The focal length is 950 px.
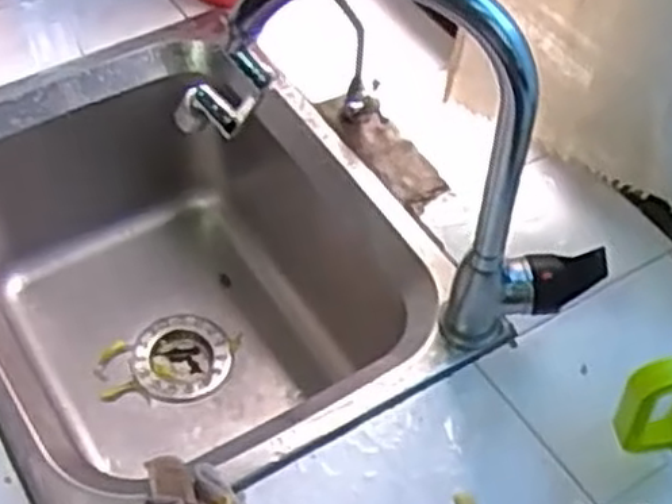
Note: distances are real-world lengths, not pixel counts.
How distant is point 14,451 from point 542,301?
16.40 inches

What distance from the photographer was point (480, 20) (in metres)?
0.583

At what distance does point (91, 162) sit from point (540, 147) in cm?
46.0

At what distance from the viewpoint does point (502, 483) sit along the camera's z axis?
71.0 centimetres

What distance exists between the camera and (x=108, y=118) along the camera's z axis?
96.6cm

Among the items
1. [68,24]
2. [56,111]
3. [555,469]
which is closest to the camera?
[555,469]

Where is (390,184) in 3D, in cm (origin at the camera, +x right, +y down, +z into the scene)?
(4.9, -6.2, 88.0)

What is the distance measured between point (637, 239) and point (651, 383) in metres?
0.251

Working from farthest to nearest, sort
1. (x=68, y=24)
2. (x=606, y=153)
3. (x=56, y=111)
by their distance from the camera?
1. (x=68, y=24)
2. (x=56, y=111)
3. (x=606, y=153)

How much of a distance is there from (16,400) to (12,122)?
31.0cm

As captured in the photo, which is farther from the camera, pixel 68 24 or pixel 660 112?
pixel 68 24

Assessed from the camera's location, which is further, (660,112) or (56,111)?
(56,111)

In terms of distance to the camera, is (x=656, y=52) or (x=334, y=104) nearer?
(x=656, y=52)

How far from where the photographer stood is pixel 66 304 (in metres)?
1.024

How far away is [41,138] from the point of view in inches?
37.01

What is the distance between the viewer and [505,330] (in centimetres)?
78.7

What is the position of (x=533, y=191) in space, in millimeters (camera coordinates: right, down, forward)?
(182, -56, 890)

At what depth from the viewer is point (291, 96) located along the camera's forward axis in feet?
3.046

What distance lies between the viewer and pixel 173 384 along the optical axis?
3.220 feet

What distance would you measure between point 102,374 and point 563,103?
0.531 meters

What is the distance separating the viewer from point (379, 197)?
0.885m

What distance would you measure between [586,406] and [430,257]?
0.181 metres

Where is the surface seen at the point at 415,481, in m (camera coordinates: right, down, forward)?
(0.059, 0.171, 0.713)
